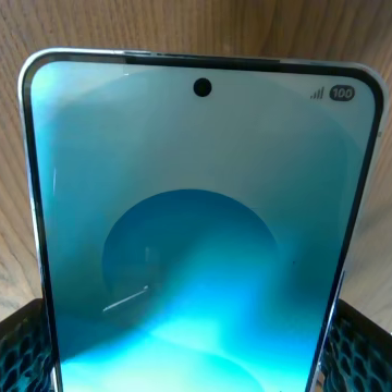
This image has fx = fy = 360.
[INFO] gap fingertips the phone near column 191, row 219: 33 mm
